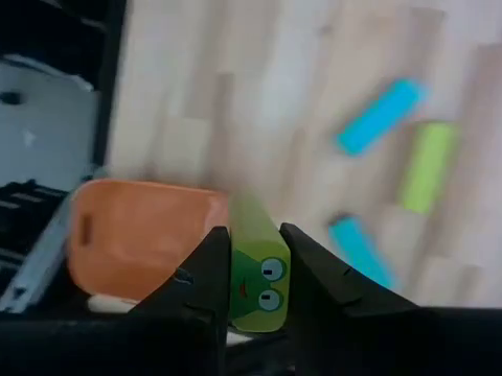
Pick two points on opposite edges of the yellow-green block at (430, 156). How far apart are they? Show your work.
Physical span ≈ 7.6 cm
Endpoints: (413, 211), (441, 122)
Span in pixels = sqrt((441 - 413)^2 + (211 - 122)^2) = 93 px
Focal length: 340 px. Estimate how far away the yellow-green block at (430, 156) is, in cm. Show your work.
Depth = focal length * physical span / span in pixels = 340 * 7.6 / 93 = 27.8 cm
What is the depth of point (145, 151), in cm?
33.9
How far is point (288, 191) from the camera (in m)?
0.320
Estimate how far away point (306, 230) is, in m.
0.323
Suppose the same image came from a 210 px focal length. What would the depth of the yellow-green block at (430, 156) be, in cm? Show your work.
Depth = focal length * physical span / span in pixels = 210 * 7.6 / 93 = 17.2 cm
